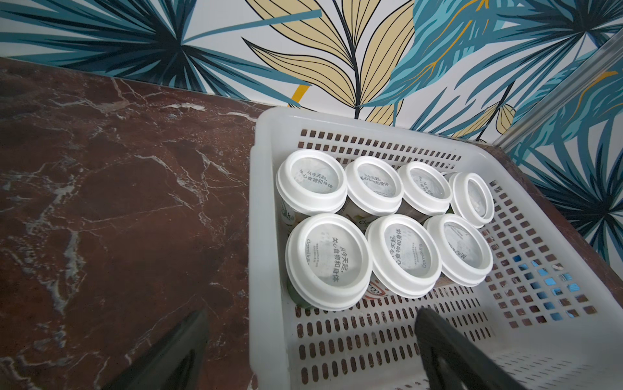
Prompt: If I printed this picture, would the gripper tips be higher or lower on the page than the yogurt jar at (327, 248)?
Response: The gripper tips are lower in the picture.

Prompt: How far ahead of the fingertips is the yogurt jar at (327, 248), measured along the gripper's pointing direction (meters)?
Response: In the gripper's forward direction, the gap from the tips to the yogurt jar at (327, 248) measures 0.08 m.

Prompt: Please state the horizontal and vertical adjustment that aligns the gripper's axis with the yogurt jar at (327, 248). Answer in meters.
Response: Aligning the claw with the yogurt jar at (327, 248) in gripper coordinates takes 0.01 m to the right and 0.03 m down.

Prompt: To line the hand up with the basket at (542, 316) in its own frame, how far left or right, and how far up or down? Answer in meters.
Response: The in-plane displacement from the gripper axis to the basket at (542, 316) amounts to 0.27 m to the right and 0.15 m down.

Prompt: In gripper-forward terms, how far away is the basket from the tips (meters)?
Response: The fingertips would draw level with the basket after a forward move of 0.10 m.

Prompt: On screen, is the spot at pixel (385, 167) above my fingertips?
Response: Yes.

